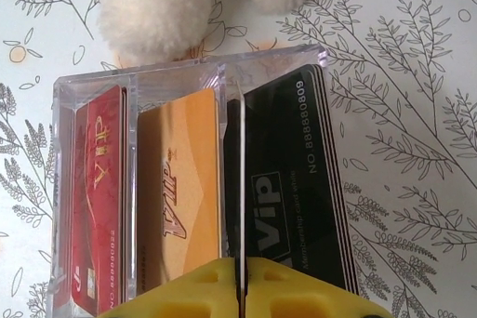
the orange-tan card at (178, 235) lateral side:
Left
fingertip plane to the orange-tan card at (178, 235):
3.0 centimetres
